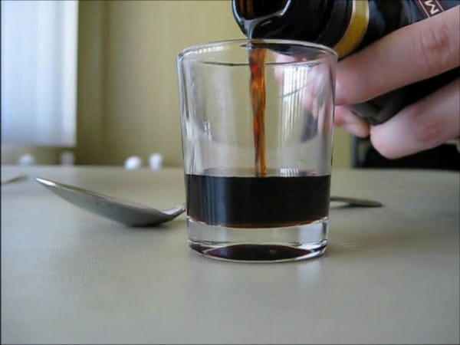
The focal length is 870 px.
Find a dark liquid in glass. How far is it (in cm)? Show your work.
Position in the image: (257, 199)
Endpoints: (187, 199), (328, 199)
Size in the image = 328 - 187 = 141 px
Real size ≈ 4.3 cm
Distance from the camera = focal length * real size / size in the image = 870 * 4.3 / 141 = 26.5 cm
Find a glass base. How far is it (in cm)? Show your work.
Position in the image: (259, 241)
Endpoints: (188, 241), (326, 241)
Size in the image = 326 - 188 = 138 px
Real size ≈ 4.1 cm
Distance from the camera = focal length * real size / size in the image = 870 * 4.1 / 138 = 25.8 cm
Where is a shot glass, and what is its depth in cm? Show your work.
Position in the image: (257, 148)
Endpoints: (255, 41), (258, 260)
Size in the image = sqrt((258 - 255)^2 + (260 - 41)^2) = 219 px
Real size ≈ 6.9 cm
Distance from the camera = focal length * real size / size in the image = 870 * 6.9 / 219 = 27.4 cm
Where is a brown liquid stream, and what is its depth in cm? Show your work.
Position in the image: (258, 107)
Endpoints: (257, 49), (260, 176)
Size in the image = sqrt((260 - 257)^2 + (176 - 49)^2) = 127 px
Real size ≈ 4.0 cm
Distance from the camera = focal length * real size / size in the image = 870 * 4.0 / 127 = 27.4 cm
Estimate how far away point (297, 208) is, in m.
0.263
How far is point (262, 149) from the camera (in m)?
0.274
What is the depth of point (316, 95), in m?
0.276
